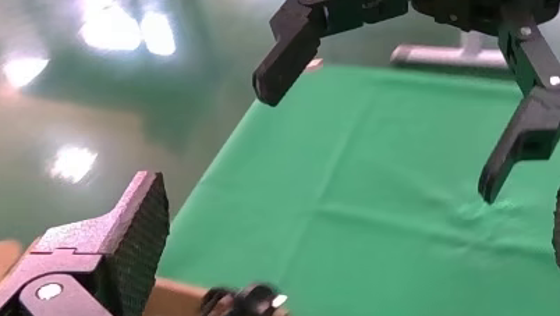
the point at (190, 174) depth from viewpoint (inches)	74.1
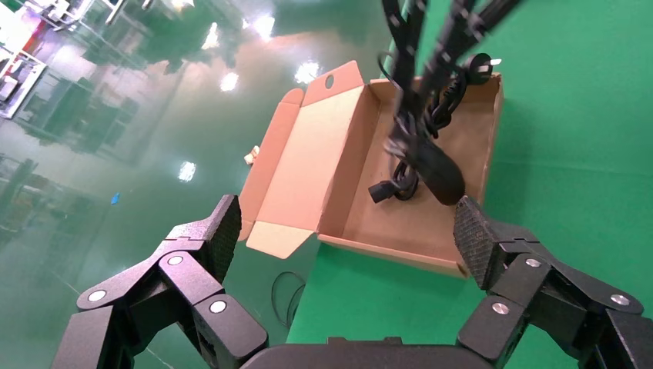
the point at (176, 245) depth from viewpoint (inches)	4.6
